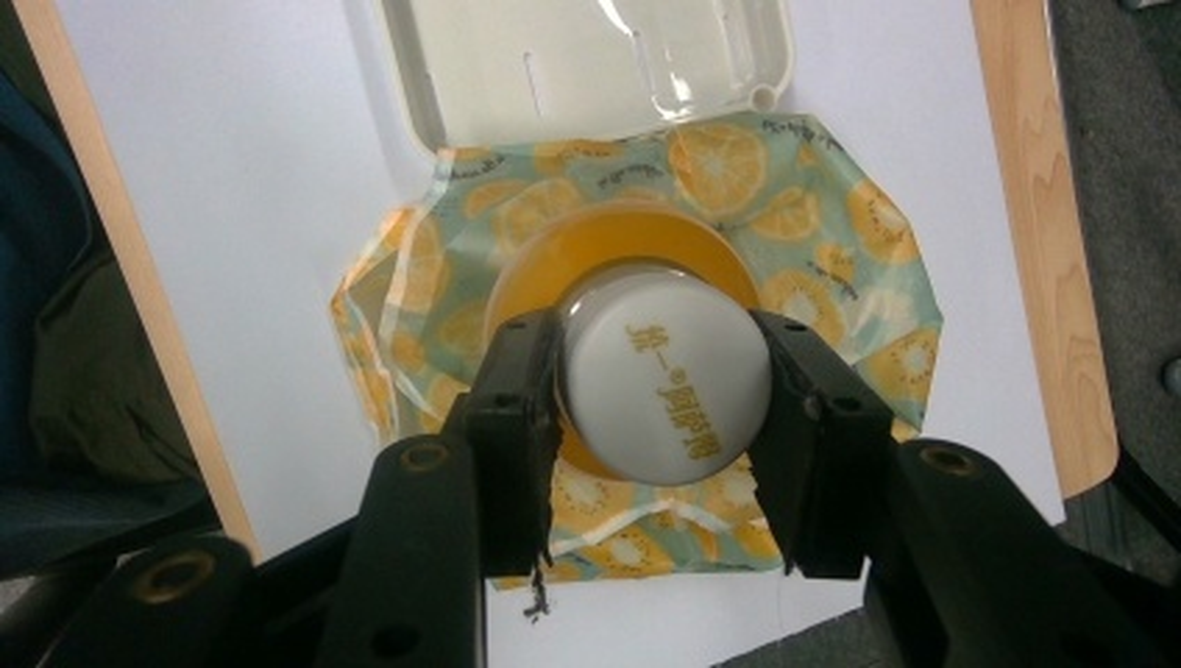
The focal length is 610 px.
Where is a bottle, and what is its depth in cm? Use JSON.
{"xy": [667, 374], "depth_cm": 9.0}
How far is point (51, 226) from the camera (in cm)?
36.2
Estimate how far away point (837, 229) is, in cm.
30.9
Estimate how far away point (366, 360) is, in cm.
32.4
